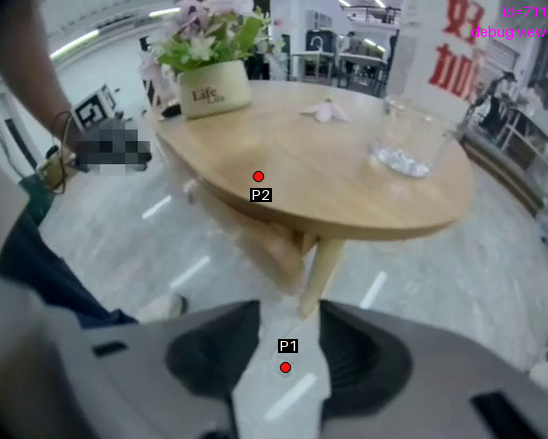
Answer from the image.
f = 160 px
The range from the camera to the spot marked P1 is 35cm.
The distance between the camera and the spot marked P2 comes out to 11cm.
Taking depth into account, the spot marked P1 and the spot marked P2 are 51cm apart.
